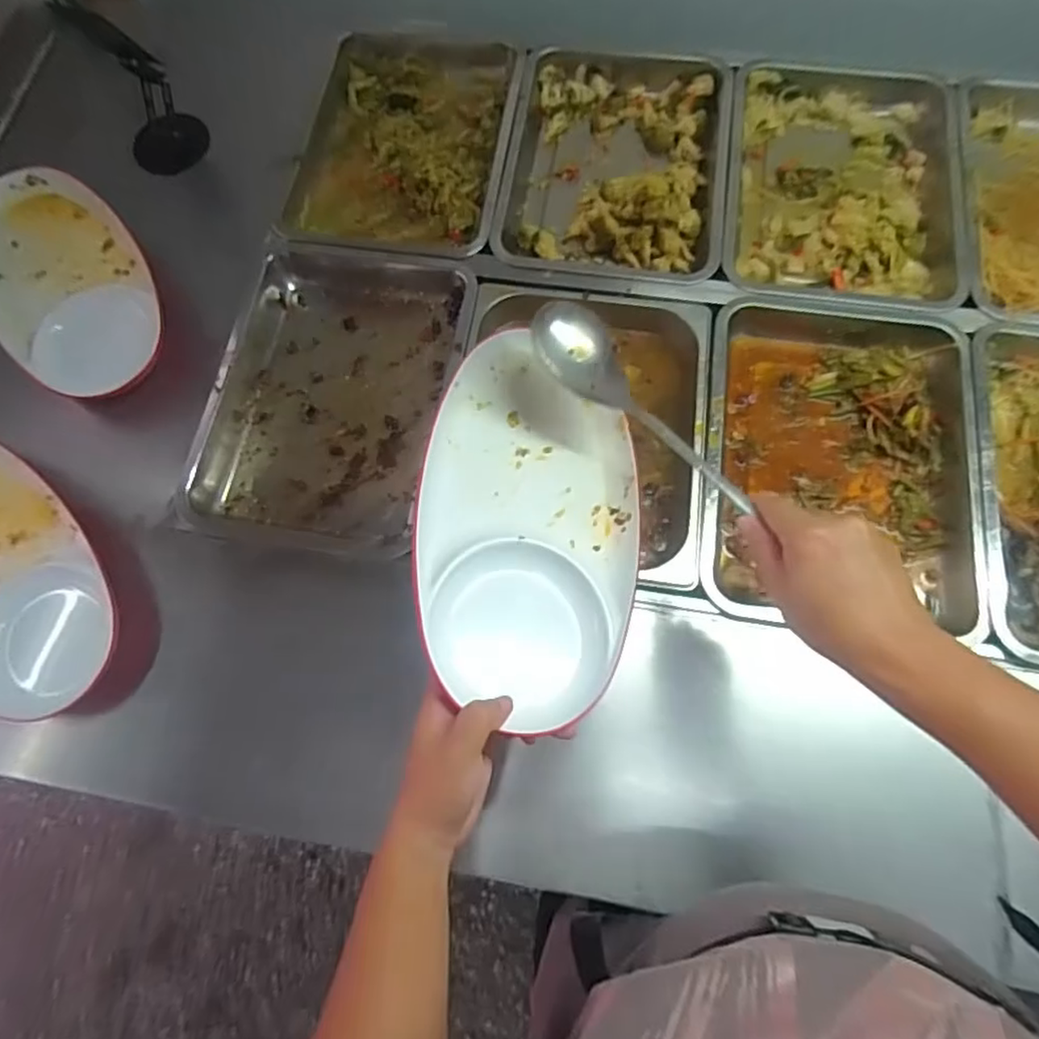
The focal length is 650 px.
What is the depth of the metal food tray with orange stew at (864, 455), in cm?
67.0
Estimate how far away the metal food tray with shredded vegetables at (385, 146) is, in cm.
83.6
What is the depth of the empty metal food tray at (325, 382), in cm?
72.9
